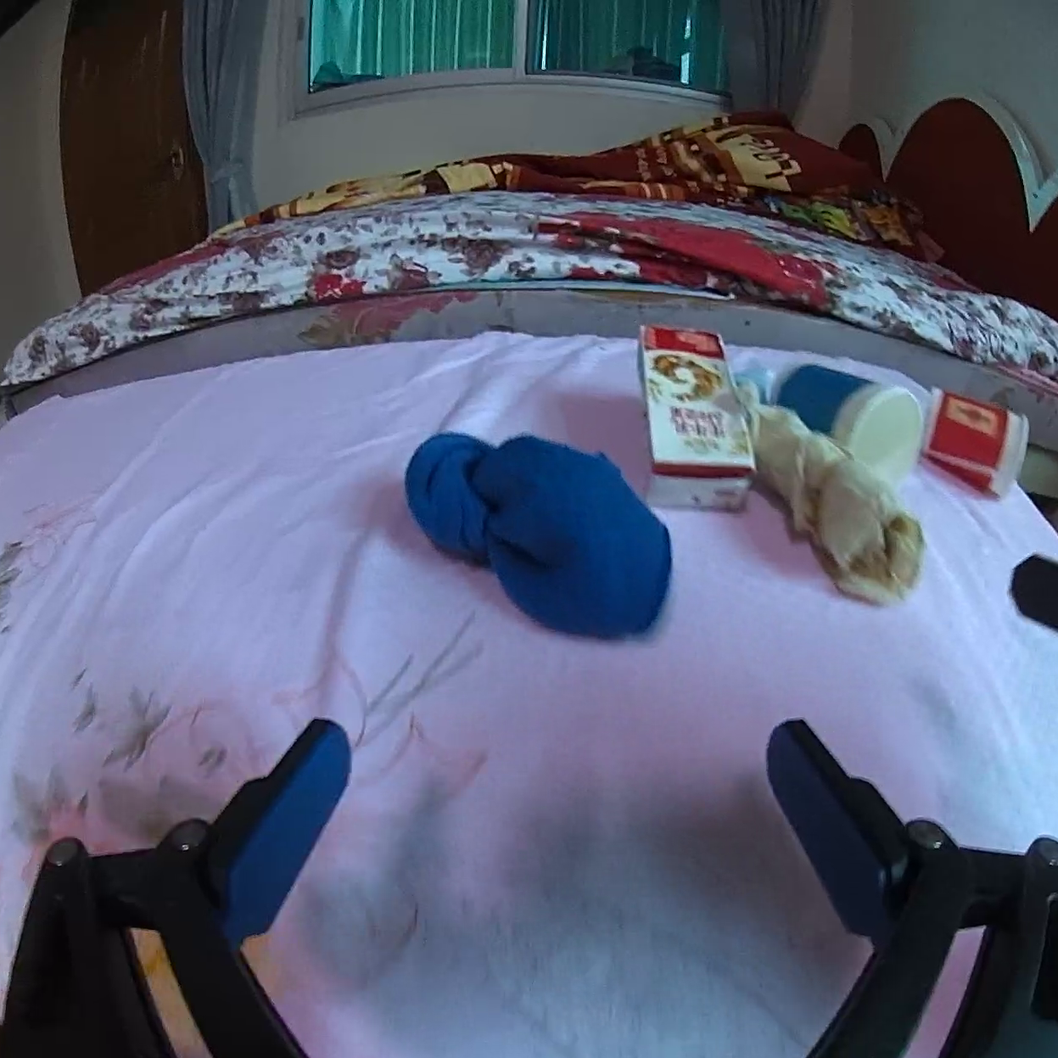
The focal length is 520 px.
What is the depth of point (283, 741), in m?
0.162
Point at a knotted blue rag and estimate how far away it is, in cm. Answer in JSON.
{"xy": [544, 543], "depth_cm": 18.9}
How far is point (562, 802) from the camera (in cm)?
15.4
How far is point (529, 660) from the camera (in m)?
0.192
